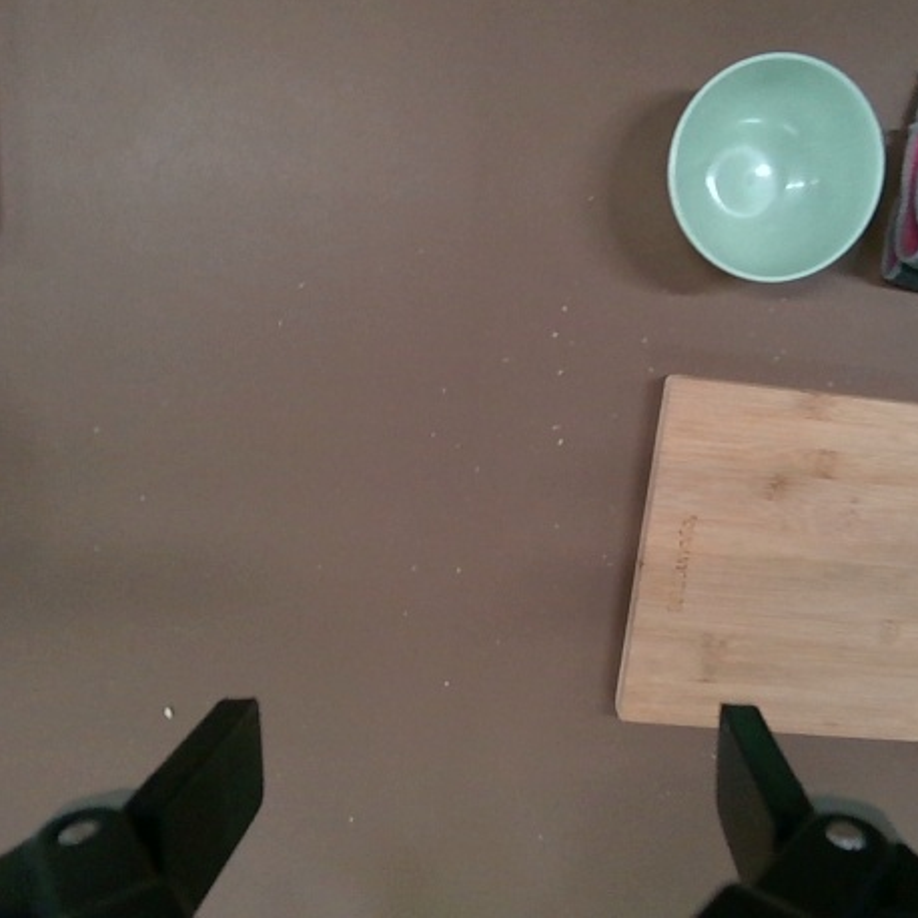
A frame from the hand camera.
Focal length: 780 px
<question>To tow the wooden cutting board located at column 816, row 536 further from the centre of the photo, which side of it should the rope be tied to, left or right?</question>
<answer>Right</answer>
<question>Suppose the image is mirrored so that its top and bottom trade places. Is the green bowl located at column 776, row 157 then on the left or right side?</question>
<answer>Right</answer>
